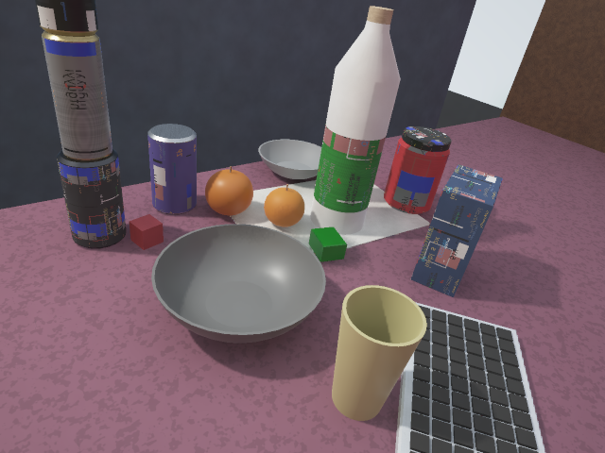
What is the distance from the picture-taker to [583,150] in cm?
120.4

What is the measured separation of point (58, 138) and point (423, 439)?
0.816m

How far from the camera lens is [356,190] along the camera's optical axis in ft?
1.992

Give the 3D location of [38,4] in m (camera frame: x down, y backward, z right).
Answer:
(-0.211, -0.396, -0.250)

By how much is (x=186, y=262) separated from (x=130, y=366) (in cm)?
13.8

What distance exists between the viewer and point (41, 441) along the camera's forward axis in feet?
1.095

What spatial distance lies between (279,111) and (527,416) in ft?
2.998

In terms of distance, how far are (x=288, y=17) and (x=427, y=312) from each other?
800 millimetres

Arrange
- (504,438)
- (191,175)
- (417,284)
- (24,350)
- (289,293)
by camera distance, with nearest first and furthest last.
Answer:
(504,438) < (24,350) < (289,293) < (417,284) < (191,175)

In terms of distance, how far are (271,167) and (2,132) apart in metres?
0.488

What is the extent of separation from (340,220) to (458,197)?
189 millimetres

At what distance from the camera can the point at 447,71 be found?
150.0 centimetres

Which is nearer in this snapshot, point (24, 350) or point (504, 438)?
point (504, 438)

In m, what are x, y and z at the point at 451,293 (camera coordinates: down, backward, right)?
(0.090, -0.556, 0.198)

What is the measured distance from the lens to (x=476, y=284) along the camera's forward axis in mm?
589

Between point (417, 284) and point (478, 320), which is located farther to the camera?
point (417, 284)

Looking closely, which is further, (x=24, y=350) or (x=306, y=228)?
(x=306, y=228)

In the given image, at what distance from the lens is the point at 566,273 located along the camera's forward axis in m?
0.646

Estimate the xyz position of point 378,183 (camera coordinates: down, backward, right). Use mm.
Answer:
(-85, -827, 151)

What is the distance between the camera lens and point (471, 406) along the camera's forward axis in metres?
0.400

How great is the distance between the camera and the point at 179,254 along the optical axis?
49.5cm

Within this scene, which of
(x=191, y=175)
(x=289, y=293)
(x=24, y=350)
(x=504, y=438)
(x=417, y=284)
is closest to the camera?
(x=504, y=438)

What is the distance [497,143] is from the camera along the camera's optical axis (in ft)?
3.761
